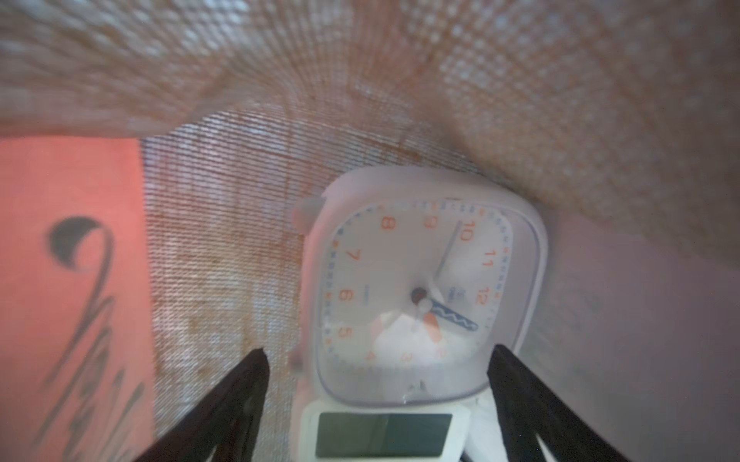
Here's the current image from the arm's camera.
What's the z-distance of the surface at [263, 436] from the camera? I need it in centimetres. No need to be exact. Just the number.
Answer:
18
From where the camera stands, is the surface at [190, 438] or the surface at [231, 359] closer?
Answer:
surface at [190, 438]
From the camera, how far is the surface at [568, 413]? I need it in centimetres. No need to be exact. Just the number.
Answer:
7
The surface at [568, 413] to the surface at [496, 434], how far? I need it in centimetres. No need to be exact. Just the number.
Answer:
9
